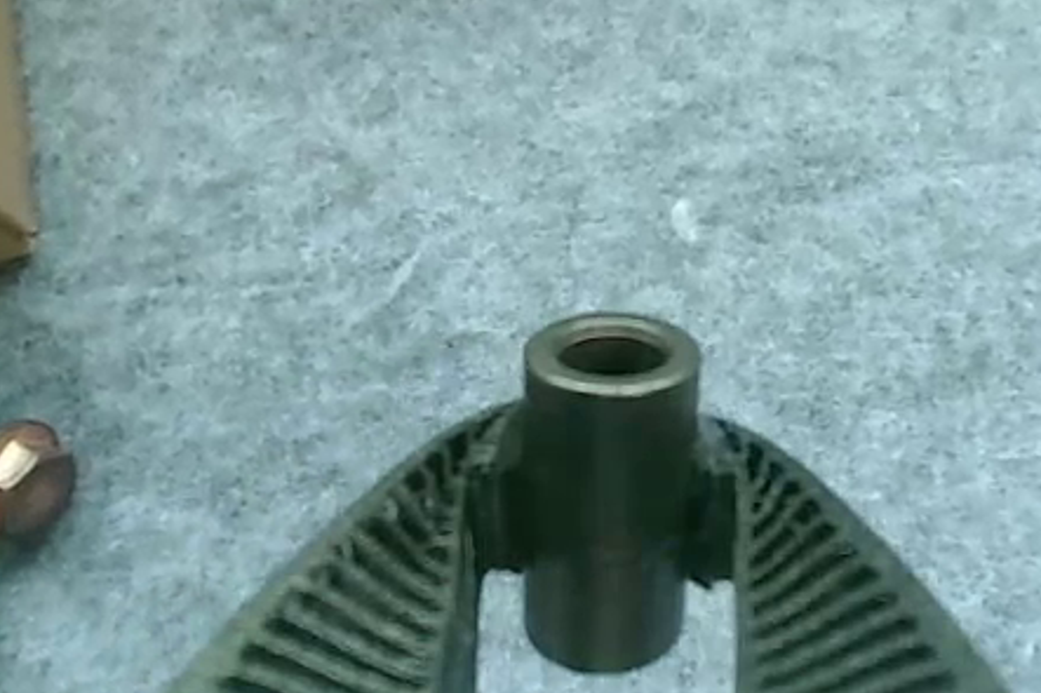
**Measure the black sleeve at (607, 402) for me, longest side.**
3.9 centimetres

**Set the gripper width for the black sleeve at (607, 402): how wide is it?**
1.8 centimetres

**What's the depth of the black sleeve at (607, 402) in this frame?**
10.3 centimetres

